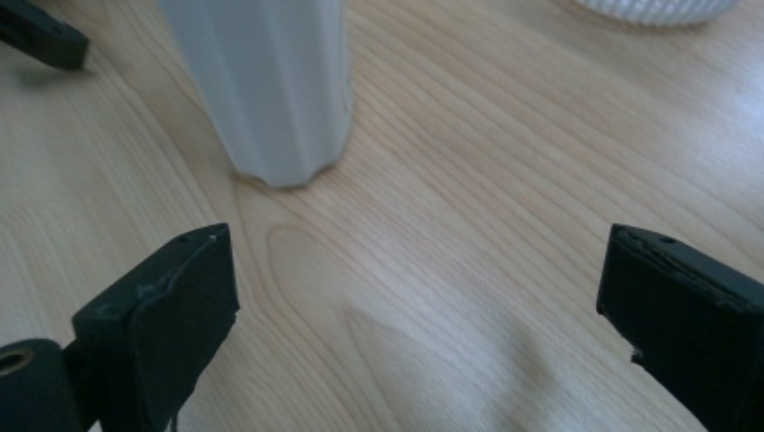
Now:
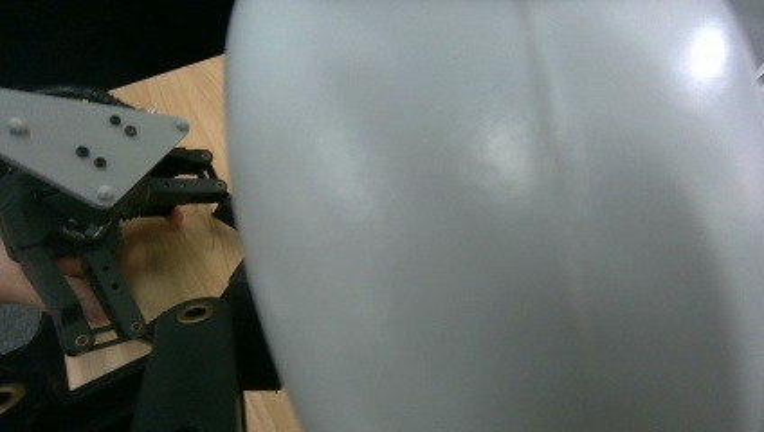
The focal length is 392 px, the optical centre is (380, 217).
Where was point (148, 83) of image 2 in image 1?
out of view
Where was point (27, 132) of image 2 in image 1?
out of view
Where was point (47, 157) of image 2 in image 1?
out of view
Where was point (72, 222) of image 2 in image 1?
out of view
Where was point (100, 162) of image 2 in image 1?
out of view
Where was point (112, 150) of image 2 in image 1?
out of view
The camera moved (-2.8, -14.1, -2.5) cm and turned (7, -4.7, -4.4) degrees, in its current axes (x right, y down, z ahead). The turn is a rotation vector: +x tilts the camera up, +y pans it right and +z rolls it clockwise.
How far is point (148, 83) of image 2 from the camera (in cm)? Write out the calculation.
Same point in image 1: out of view, so can't triangulate
Depth by eye ≈ 42.1 cm
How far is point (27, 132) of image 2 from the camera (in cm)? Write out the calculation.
Same point in image 1: out of view, so can't triangulate
Depth by eye ≈ 15.0 cm
